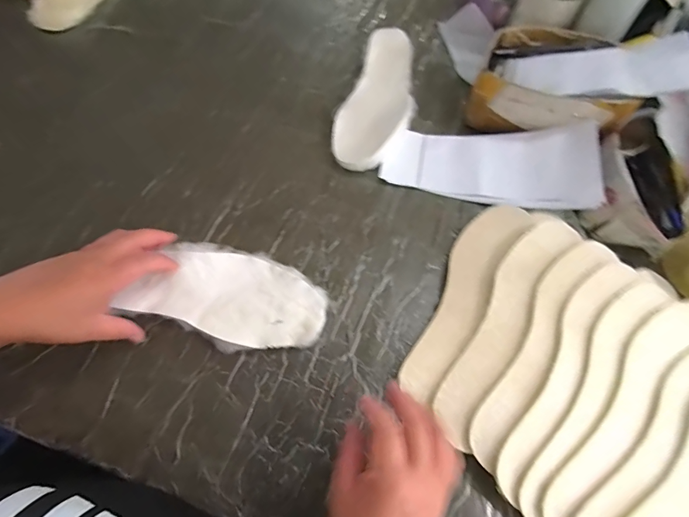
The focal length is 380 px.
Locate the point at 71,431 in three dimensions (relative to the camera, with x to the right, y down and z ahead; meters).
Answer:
(-0.252, 0.160, 0.354)

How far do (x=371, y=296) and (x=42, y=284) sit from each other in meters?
0.31

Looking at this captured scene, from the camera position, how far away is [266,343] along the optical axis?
1.286 feet

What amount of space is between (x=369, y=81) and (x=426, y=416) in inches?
17.99

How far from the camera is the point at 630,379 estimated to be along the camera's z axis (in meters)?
0.36

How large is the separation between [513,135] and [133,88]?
0.55 m

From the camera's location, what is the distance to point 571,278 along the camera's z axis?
0.41m

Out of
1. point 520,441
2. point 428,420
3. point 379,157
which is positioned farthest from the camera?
point 379,157

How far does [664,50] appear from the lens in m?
0.46

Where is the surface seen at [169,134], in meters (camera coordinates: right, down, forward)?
(-0.244, -0.174, 0.536)

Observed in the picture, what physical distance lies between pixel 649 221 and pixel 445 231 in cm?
21.5

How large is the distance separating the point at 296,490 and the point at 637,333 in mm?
364

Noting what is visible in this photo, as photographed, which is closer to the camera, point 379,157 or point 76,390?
point 76,390

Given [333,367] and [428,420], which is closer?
[428,420]

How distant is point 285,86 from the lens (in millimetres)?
583

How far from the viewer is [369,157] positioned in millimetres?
498

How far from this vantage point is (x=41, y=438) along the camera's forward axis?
35.1 cm

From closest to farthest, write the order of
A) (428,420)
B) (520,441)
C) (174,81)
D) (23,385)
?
(428,420) < (520,441) < (23,385) < (174,81)

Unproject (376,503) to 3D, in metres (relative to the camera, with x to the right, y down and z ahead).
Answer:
(0.022, 0.163, 0.255)

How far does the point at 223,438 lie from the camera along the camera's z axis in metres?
0.36

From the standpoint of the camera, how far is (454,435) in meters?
0.35

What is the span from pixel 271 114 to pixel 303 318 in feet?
1.04

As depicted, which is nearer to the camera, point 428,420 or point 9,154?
point 428,420
